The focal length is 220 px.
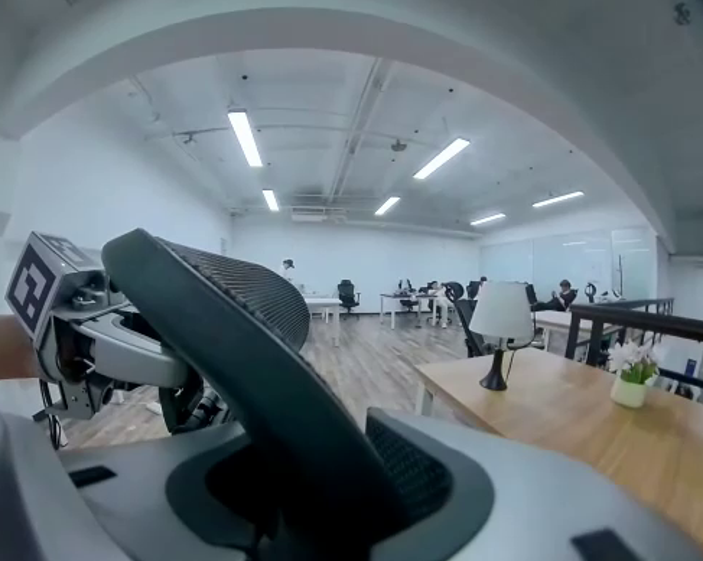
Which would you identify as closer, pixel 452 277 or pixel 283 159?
pixel 283 159

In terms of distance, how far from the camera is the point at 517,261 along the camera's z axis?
481.9 centimetres

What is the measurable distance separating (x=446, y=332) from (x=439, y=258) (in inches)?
98.29

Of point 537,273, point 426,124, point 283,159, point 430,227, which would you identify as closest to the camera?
point 426,124

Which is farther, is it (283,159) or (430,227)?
(430,227)

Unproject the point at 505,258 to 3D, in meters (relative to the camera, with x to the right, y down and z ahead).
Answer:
(4.109, -0.630, 5.172)

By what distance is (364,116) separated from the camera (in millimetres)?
2544

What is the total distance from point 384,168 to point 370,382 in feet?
13.276

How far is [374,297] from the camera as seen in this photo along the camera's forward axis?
5.905 m

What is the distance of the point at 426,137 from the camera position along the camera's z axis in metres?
3.224

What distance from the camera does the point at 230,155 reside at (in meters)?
3.076

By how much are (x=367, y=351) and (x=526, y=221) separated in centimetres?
527.3

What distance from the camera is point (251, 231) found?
5.542m

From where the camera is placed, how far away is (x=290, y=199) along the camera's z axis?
5.268 m

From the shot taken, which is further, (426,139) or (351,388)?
(426,139)

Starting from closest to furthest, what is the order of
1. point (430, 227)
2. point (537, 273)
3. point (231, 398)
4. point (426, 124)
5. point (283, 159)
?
point (231, 398) < point (426, 124) < point (283, 159) < point (537, 273) < point (430, 227)

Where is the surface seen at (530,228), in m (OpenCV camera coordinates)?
(4.552, -1.387, 4.676)

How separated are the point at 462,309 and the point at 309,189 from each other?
14.993 feet

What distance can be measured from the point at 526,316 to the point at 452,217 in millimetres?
6042

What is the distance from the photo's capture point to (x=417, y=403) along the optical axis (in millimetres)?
806

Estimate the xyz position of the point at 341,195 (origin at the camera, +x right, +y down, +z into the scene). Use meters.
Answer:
(-0.245, -2.204, 5.441)

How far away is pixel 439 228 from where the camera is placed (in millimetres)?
5828

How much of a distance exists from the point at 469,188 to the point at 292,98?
4.588m
